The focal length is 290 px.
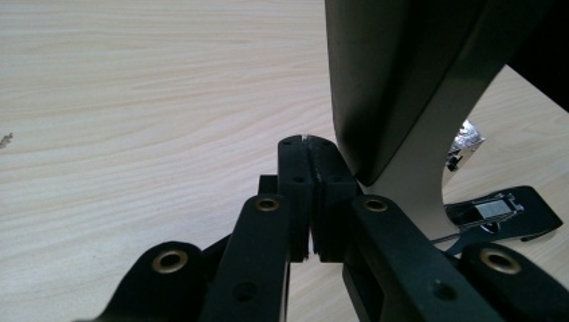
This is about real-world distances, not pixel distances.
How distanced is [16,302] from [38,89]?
173 mm

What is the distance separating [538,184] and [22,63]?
54.3 cm

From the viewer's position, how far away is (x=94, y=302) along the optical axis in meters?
0.167

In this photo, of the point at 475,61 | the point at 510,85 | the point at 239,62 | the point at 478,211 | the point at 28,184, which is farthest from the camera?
the point at 510,85

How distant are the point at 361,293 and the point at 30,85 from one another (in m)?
0.307

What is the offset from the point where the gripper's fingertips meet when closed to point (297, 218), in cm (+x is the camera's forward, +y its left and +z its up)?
(-2.5, 0.6, -1.5)

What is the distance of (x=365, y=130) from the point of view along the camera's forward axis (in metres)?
0.089

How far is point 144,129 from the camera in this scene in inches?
9.70

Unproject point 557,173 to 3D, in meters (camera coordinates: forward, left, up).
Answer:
(0.355, -0.335, -0.015)

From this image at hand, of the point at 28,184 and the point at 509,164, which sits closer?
the point at 28,184

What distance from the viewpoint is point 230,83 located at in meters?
0.305

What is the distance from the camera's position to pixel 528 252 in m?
0.267

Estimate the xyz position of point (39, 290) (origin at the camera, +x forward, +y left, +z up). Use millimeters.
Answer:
(165, 139, -74)

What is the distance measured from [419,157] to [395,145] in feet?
0.033

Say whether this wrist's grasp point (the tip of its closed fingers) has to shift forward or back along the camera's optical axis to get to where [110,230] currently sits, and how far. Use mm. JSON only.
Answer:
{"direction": "forward", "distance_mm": 81}

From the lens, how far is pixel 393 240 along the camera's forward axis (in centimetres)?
6.4

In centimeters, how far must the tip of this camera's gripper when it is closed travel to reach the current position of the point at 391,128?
3.9

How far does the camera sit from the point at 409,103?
2.82 inches

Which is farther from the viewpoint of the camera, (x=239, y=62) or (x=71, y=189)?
(x=239, y=62)

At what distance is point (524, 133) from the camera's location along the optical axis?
39.3cm

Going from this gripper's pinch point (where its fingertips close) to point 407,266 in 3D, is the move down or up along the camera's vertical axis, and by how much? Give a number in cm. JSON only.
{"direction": "down", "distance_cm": 1.9}

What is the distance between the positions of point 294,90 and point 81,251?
9.52 inches

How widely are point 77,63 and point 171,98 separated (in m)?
0.094

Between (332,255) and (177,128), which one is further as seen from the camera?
(177,128)

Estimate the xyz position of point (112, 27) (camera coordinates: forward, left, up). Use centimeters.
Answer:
(31.3, 18.7, 14.5)

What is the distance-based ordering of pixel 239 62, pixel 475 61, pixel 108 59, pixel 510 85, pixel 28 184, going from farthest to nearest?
pixel 510 85 > pixel 239 62 > pixel 108 59 > pixel 28 184 > pixel 475 61

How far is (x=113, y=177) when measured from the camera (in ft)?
0.703
